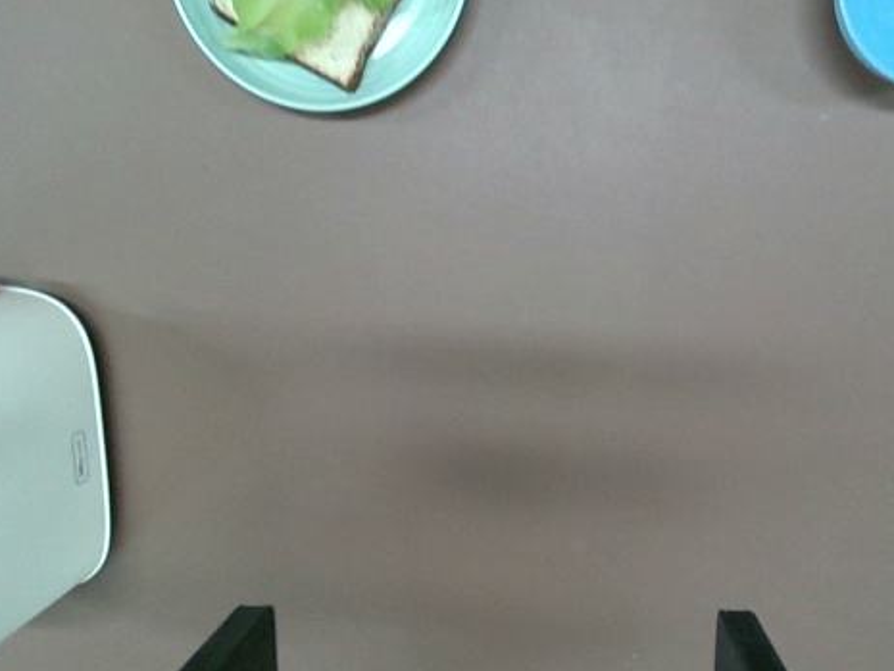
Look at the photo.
remaining gripper advance to the toaster at pixel [16, 462]:
294 mm
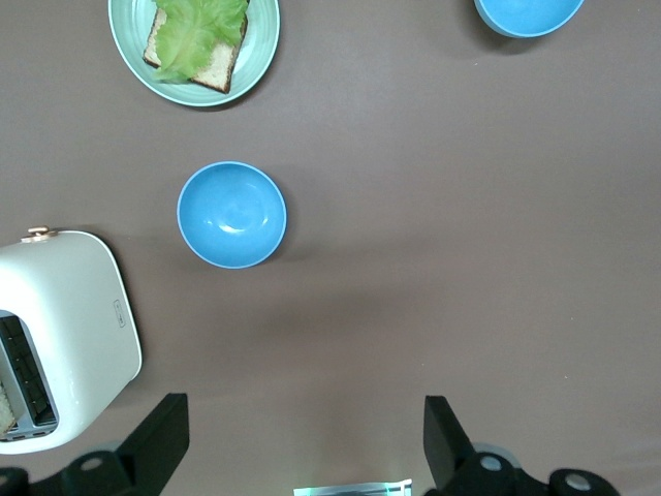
remaining gripper advance to the blue bowl at pixel [230, 207]:
384 mm
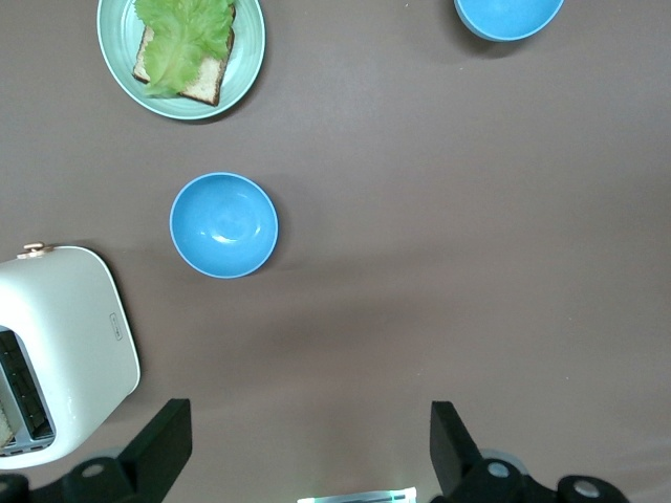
remaining gripper advance to the blue bowl at pixel [224, 225]:
396 mm
